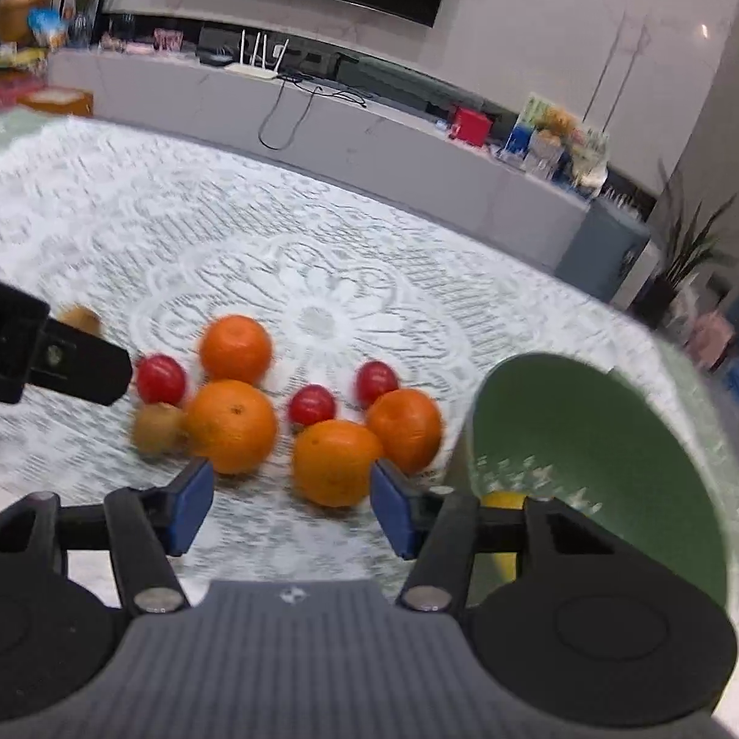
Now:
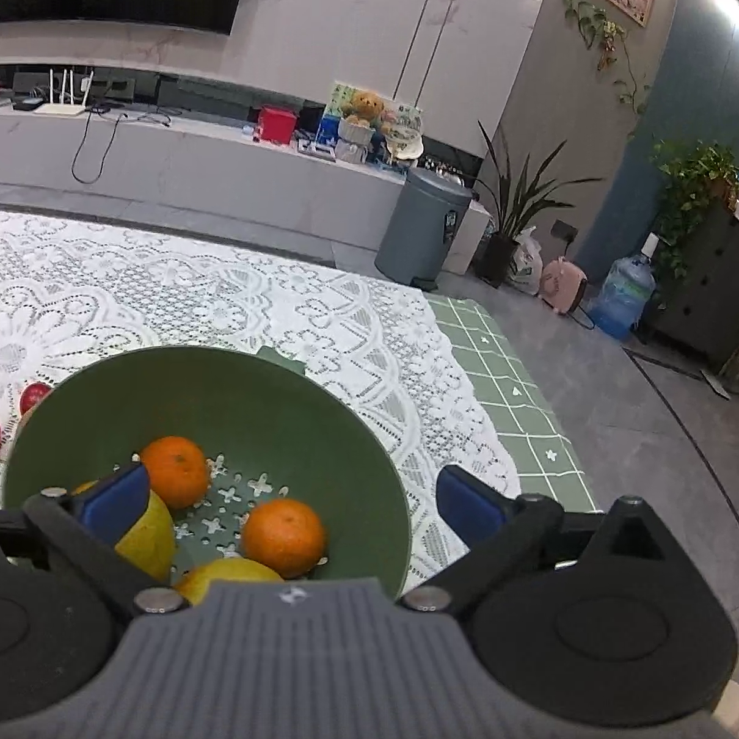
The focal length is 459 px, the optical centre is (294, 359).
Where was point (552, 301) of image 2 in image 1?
[700, 354]
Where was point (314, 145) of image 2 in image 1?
[505, 153]
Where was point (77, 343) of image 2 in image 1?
[387, 321]
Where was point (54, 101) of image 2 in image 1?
[244, 62]
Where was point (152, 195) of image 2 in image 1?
[340, 174]
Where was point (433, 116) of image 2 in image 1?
[618, 146]
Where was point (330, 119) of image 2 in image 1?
[522, 130]
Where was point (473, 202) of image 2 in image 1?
[650, 241]
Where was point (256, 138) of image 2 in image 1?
[451, 136]
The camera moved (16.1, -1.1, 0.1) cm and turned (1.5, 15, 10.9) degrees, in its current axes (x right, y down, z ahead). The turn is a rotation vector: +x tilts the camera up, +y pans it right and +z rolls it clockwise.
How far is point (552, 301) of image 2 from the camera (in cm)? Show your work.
In image 1: (700, 354)
Lens distortion: too large to triangulate
Depth by eye ≈ 196.2 cm
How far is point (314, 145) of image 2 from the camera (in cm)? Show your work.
In image 1: (505, 153)
Lens distortion: too large to triangulate
Depth by eye ≈ 169.3 cm
